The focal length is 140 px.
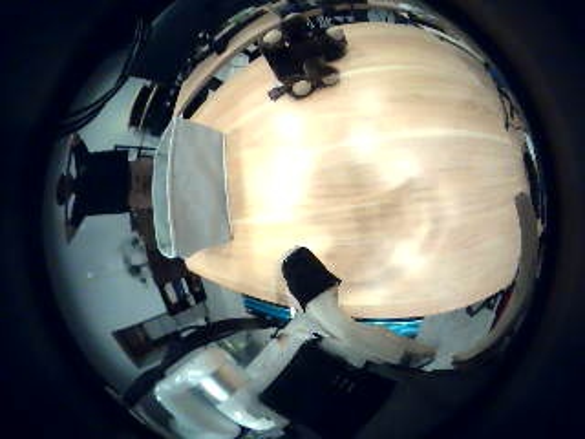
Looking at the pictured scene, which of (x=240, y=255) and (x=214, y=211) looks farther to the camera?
(x=240, y=255)

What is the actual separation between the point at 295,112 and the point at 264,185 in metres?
0.171

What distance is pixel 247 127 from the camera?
31.0 centimetres

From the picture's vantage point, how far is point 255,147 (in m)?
0.301

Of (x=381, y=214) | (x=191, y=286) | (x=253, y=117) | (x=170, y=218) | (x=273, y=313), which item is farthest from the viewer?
(x=191, y=286)

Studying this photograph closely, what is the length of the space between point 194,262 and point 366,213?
0.665 metres

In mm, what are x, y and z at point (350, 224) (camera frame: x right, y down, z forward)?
(96, 13, 217)

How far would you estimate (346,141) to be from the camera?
0.207 m

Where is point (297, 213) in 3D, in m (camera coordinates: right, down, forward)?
(0.010, -0.006, 0.261)

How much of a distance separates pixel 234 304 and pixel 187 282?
1058mm

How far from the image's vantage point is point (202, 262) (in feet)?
1.556

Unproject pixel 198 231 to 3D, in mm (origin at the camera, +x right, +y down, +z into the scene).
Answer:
(-209, 34, 272)

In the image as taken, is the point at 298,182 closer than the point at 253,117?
Yes

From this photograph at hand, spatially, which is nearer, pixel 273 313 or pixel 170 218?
pixel 170 218

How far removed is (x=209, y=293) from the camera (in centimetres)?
209.9

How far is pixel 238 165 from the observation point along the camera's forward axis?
331 millimetres

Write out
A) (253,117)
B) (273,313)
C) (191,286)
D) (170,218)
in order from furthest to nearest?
(191,286) → (273,313) → (253,117) → (170,218)

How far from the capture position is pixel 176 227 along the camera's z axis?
0.229m

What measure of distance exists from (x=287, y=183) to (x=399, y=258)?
23.9 centimetres

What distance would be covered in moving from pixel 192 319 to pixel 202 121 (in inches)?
128.37

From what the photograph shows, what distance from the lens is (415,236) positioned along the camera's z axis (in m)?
0.166

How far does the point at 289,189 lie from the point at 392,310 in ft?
0.992

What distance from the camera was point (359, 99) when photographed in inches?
7.25
